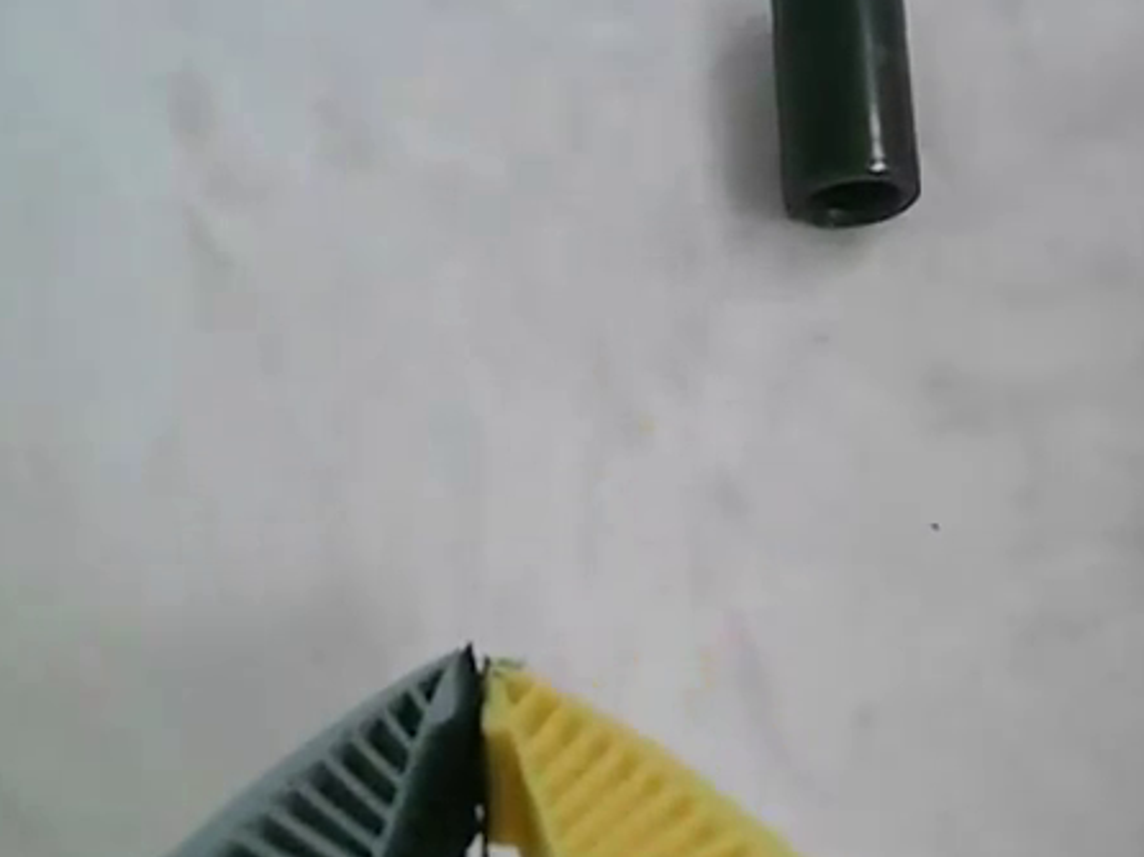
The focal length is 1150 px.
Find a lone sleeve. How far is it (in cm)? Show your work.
Position in the image: (847, 78)
Edge pixels: (777, 87), (910, 78)
Span in pixels = √((910 - 777)² + (87 - 78)²) = 133 px
Actual span ≈ 1.9 cm
Depth = focal length × actual span / span in pixels = 1150 × 1.9 / 133 = 16.4 cm
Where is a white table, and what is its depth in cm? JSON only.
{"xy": [119, 252], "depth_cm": 17.3}
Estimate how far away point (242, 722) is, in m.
0.158
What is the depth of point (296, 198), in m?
0.172
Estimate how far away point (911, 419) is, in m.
0.165
